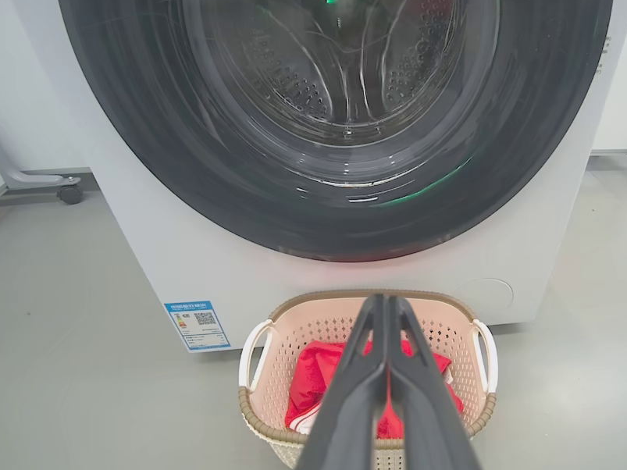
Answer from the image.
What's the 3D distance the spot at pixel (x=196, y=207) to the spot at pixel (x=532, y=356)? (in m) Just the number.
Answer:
0.549
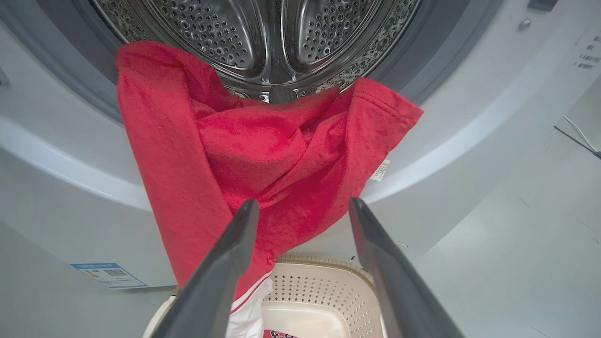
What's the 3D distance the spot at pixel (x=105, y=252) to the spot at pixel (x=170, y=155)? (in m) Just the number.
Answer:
0.211
